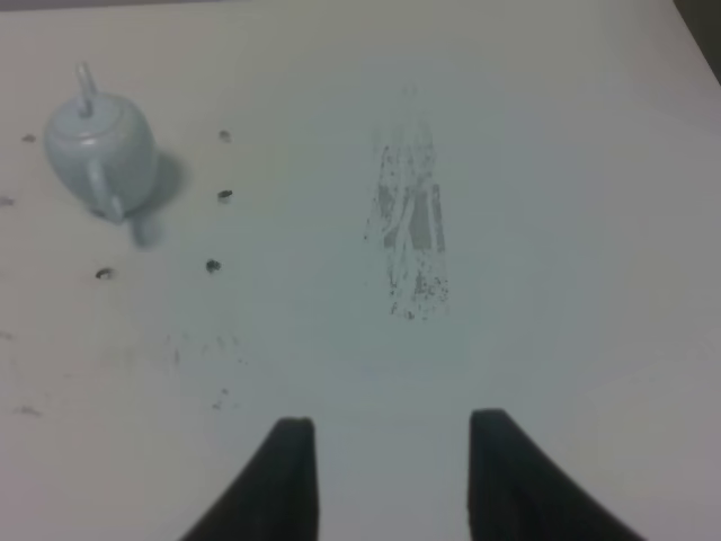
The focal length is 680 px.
> How far back from the lens is the spot at x=608, y=248, in inches? Leave out the unit.
18.1
> Can you estimate how far the spot at x=481, y=36 is from the spot at x=608, y=248, in inches? Leave out the unit.
10.4
> Give me the depth of the spot at x=313, y=98. Report lengths in inches. Leave out the unit.
22.7
> How much distance separates the camera from the spot at x=406, y=278, in inches? Leave out the unit.
17.8
> Seen from the camera, which is farther off, the spot at x=243, y=169 or the spot at x=481, y=36?
spot at x=481, y=36
> From the camera, how far is the spot at x=530, y=70, in inches? Leave out the unit.
23.1
> If I'm looking through this camera, how far away is the spot at x=530, y=34, in inches? Leave out the unit.
24.5
> need distance the spot at x=313, y=98 to the spot at x=406, y=278
Report lengths in inches. Leave out the unit.
8.2
